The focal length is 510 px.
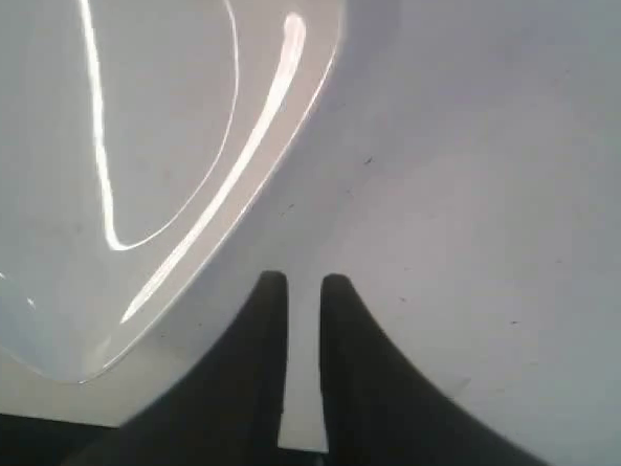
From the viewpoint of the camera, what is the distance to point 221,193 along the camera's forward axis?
0.740ft

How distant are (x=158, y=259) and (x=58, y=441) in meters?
0.12

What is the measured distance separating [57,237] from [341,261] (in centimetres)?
13.5

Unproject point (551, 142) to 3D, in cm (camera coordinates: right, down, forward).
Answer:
(9.2, -3.4, 19.8)

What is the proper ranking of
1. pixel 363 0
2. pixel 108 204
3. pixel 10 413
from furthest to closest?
pixel 10 413 → pixel 108 204 → pixel 363 0

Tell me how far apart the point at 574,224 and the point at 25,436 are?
284mm

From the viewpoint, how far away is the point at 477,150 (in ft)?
0.67

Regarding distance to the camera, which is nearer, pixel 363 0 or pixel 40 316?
pixel 363 0

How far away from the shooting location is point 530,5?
0.620 ft

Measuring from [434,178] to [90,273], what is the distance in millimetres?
165

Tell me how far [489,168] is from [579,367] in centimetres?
9.3

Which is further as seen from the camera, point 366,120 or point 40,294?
point 40,294

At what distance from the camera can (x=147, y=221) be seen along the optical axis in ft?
0.77

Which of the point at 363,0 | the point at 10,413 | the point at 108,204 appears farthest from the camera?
the point at 10,413

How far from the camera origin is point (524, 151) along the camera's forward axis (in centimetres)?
20.0

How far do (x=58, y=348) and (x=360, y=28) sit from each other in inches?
8.24

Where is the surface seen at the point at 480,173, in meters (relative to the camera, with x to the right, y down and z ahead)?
(0.067, -0.024, 0.204)

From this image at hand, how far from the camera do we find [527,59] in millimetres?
193

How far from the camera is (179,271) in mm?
240

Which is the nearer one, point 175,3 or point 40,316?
point 175,3

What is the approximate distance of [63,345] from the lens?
26.0 cm

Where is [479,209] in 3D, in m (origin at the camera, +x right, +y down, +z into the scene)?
(0.067, -0.009, 0.208)

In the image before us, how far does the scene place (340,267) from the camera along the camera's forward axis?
224 millimetres
